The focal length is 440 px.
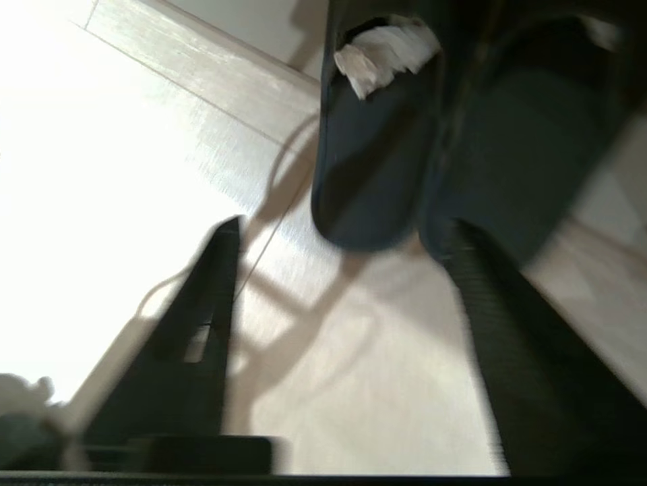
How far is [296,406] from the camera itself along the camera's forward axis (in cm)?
40.9

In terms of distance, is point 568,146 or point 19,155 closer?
point 568,146

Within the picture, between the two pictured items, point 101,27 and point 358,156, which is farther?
point 101,27

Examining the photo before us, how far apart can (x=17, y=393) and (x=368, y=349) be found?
0.419m

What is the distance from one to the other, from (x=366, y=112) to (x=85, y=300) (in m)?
0.372

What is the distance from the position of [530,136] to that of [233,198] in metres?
0.264

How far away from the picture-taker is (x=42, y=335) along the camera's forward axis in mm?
484

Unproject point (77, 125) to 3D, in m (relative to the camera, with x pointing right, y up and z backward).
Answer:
(-0.270, 0.129, -0.467)

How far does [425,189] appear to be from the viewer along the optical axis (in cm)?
28.7

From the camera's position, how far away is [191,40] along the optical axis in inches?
16.89

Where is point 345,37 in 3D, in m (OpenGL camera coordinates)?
(0.014, 0.139, -0.293)

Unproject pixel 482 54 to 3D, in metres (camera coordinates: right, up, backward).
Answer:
(0.102, 0.122, -0.282)

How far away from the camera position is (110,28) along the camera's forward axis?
45.3 cm

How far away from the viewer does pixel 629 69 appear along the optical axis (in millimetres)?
261

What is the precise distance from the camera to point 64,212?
0.474m

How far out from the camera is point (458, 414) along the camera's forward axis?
0.371 m

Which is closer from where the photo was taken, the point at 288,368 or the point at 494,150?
the point at 494,150

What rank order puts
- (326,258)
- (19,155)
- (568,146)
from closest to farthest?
(568,146), (326,258), (19,155)

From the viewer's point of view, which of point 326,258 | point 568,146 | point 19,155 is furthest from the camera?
point 19,155

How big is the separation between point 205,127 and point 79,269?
21.3 centimetres

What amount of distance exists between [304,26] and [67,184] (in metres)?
0.324

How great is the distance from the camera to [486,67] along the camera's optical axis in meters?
0.280

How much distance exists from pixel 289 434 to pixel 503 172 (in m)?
0.302
